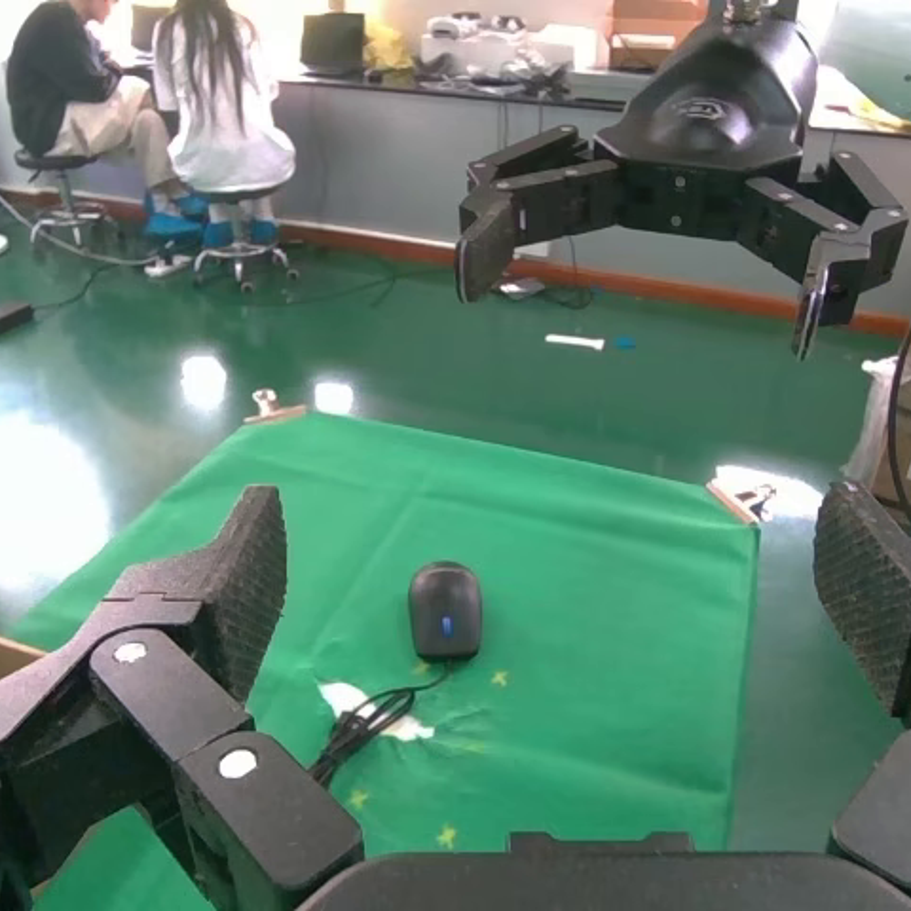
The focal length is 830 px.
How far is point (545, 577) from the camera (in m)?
0.770
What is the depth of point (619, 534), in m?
0.827
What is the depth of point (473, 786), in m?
0.584
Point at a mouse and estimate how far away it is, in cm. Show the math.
Location: (443, 610)
Edges: (446, 562), (446, 661)
Apparent span = 661 - 562 = 99 px
Real span ≈ 8.1 cm
Distance from the camera = focal length · real span / apparent span = 830 · 8.1 / 99 = 67.9 cm
